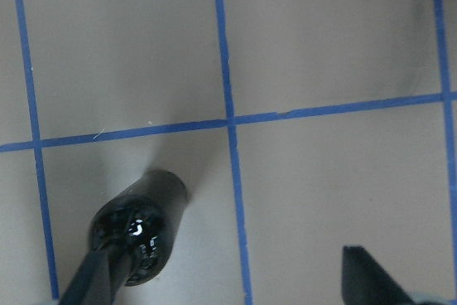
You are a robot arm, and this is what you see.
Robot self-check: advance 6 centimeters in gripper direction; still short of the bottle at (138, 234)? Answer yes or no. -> Yes
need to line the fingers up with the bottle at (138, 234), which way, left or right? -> left
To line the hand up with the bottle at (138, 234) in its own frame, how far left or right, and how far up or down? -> 5.5 centimeters left, 4.6 centimeters down
